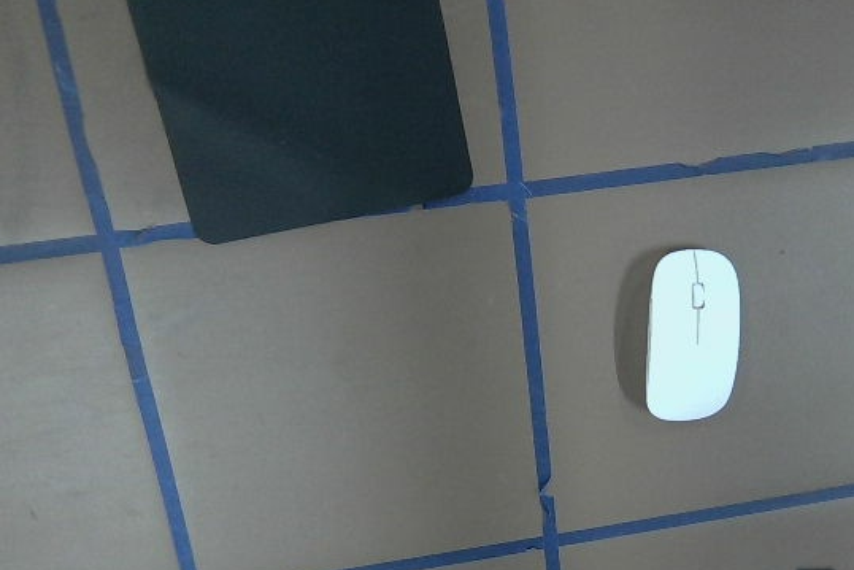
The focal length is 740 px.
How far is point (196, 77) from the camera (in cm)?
40.6
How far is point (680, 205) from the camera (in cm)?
46.0
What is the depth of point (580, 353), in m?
0.477
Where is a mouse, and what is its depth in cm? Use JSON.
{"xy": [692, 354], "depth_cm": 46.3}
